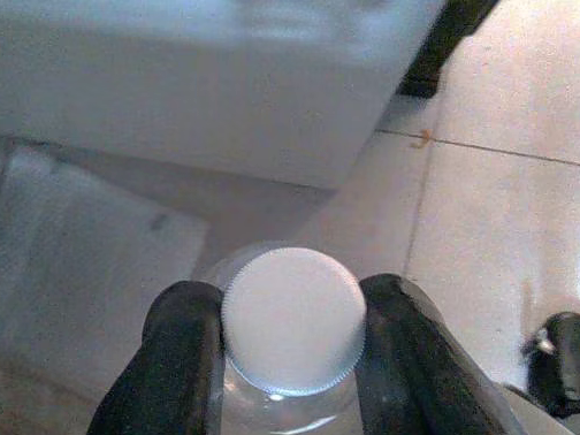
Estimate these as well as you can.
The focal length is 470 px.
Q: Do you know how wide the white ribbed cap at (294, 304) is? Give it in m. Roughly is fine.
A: 0.03 metres, roughly.
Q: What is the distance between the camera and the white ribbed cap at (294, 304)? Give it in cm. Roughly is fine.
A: 9 centimetres or so.
